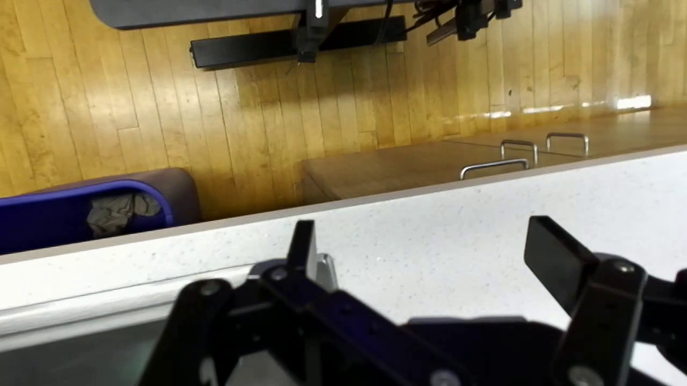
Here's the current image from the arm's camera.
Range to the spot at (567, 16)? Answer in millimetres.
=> 1357 millimetres
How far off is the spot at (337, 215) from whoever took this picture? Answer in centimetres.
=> 39.1 centimetres
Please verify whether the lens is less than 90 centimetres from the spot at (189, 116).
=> no
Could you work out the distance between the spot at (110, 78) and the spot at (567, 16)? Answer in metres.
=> 1.480 metres
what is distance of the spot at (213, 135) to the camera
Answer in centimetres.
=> 118.2 centimetres
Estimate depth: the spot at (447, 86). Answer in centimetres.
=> 130.5 centimetres
